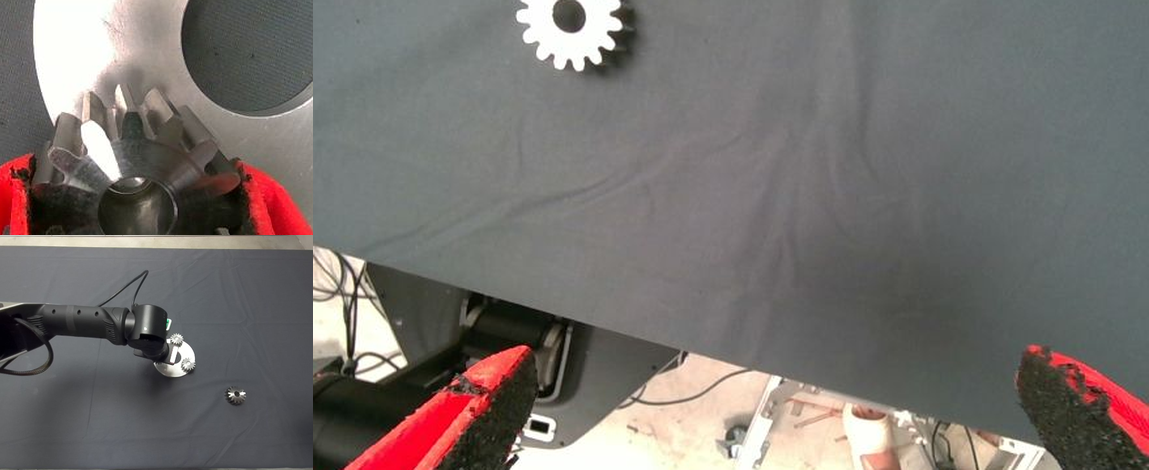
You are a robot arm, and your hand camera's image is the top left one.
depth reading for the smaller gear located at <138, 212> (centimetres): 8.9
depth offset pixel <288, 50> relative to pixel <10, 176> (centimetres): 6.5
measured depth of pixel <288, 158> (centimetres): 15.3
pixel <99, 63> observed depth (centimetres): 13.3
